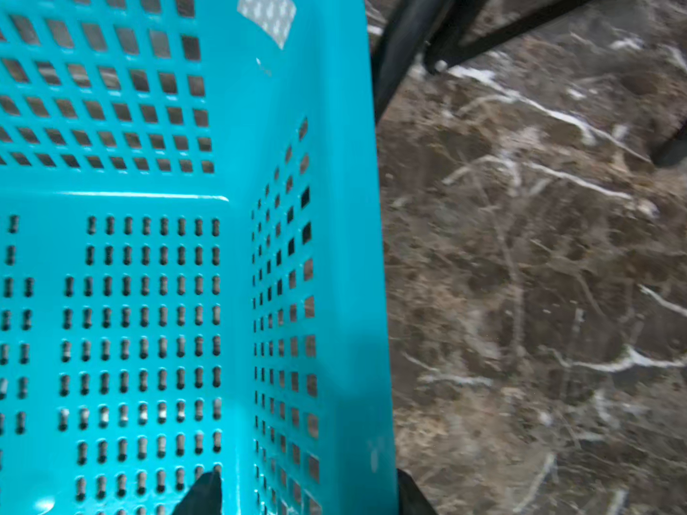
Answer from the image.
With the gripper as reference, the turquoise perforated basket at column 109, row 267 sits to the left.
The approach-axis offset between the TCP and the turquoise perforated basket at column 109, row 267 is 4 in.
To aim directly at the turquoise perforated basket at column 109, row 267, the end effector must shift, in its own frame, up.
